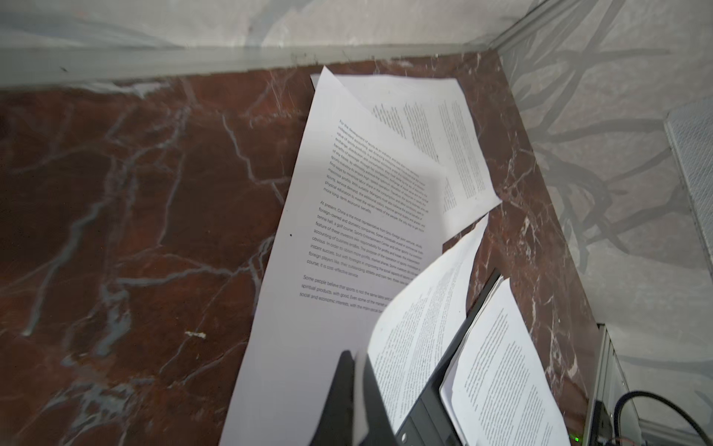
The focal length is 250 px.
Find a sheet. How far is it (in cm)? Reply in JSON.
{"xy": [422, 107], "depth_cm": 35.0}
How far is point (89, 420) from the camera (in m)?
0.128
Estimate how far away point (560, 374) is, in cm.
45.9
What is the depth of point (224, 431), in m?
0.159
